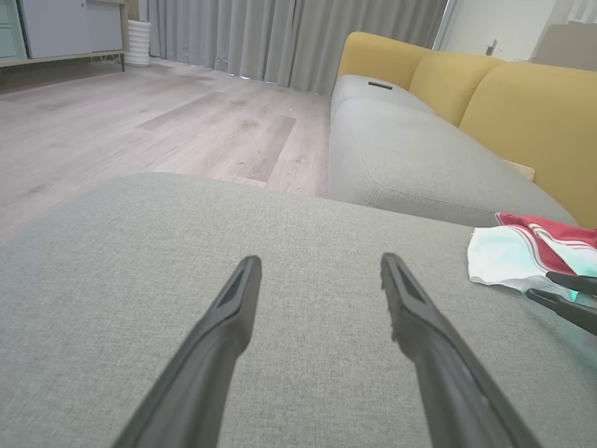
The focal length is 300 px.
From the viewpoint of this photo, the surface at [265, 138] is 1799 millimeters away.
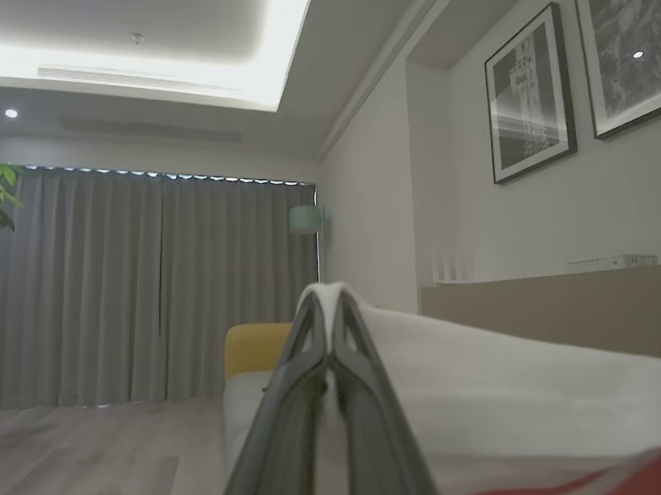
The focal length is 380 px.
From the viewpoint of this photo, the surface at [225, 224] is 3615 millimeters away.
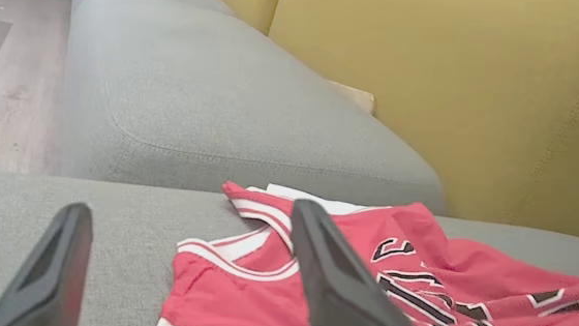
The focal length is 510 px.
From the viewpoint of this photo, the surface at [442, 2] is 1015 millimeters away.
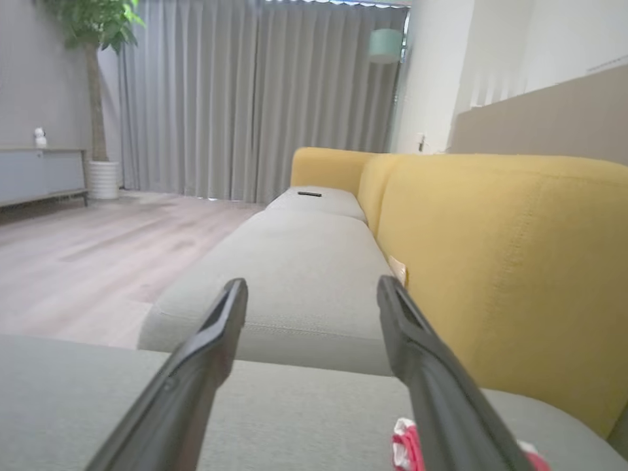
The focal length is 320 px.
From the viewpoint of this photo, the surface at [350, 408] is 348 millimeters away.
